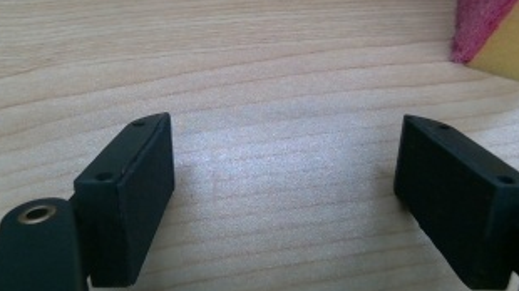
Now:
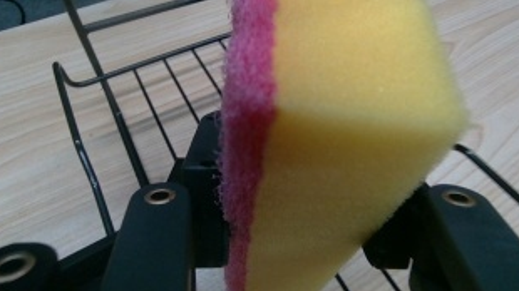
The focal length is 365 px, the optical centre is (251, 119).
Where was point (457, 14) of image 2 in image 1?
out of view
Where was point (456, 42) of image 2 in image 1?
out of view
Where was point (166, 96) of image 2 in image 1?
out of view
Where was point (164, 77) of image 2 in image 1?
out of view
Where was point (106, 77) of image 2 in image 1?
out of view
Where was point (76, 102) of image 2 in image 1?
out of view
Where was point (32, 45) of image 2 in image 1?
out of view
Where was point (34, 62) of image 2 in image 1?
out of view
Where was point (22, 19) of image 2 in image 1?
out of view
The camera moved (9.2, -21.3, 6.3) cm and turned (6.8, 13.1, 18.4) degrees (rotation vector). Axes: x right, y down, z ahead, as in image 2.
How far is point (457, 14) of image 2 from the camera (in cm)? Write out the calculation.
Match in image 1: out of view, so can't triangulate
Estimated depth ≈ 29.3 cm
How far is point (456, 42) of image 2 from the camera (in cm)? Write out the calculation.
Match in image 1: out of view, so can't triangulate
Estimated depth ≈ 27.1 cm
